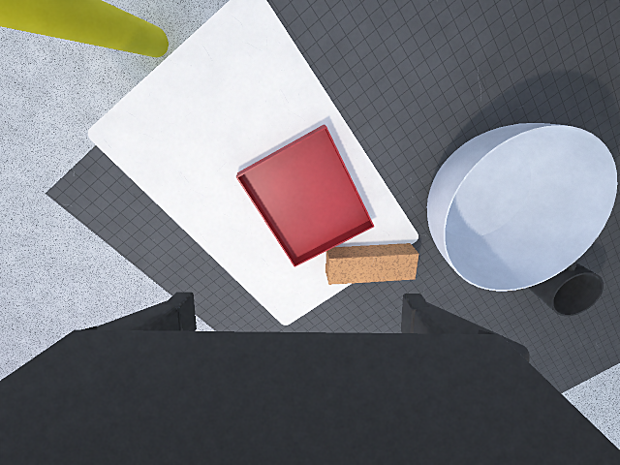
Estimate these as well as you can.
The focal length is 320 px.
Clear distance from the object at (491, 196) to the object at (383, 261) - 3 centimetres
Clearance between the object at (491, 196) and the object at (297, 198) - 8 centimetres
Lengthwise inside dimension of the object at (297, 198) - 16 centimetres
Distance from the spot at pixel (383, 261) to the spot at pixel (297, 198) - 16 centimetres
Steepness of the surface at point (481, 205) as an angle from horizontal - 0 degrees
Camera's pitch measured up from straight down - 25 degrees
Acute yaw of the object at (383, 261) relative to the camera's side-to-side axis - 1 degree
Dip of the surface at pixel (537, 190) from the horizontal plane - 55 degrees
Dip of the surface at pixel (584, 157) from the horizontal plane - 83 degrees
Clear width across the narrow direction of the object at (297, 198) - 14 centimetres
